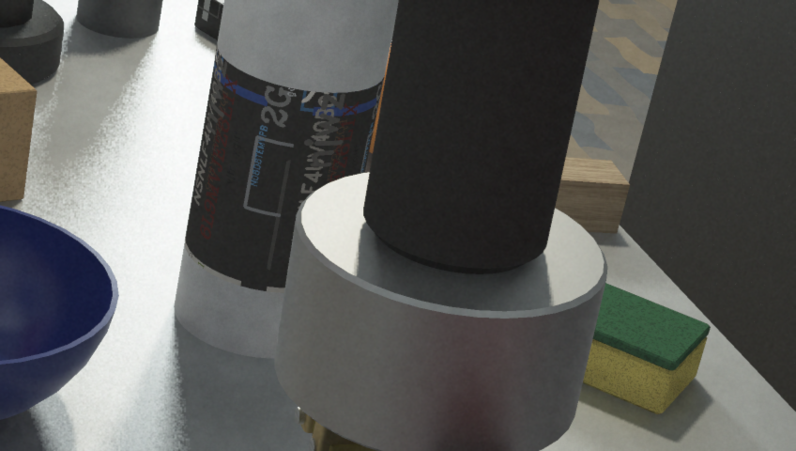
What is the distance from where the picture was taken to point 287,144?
1029 millimetres

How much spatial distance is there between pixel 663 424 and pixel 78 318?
321 mm

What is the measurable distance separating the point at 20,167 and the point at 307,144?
0.757 ft

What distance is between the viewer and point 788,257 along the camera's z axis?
1586 mm

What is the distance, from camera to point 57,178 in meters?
1.228

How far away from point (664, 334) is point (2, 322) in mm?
358

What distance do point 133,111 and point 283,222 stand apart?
1.053 feet

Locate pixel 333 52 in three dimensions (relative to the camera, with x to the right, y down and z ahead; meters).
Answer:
(-0.032, -0.086, 1.010)

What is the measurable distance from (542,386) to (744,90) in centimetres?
123.1

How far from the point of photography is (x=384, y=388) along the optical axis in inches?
17.28

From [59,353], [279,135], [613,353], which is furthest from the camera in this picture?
[613,353]

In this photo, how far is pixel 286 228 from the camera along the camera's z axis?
3.446 feet

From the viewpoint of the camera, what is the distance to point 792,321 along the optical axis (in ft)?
5.184

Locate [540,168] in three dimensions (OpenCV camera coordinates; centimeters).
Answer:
(3.0, -1.2, 43.6)

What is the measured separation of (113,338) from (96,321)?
0.073m

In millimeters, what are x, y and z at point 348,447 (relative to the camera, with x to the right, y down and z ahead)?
(-13, 57, 521)

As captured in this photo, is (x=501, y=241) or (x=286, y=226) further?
(x=286, y=226)

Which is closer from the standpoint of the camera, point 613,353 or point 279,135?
point 279,135

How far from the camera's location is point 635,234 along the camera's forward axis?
1800 mm

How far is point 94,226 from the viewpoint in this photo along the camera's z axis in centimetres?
118.1

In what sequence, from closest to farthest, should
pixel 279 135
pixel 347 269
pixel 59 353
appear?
pixel 347 269
pixel 59 353
pixel 279 135

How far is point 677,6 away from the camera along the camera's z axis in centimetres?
173.8

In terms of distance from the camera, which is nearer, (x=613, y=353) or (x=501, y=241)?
(x=501, y=241)
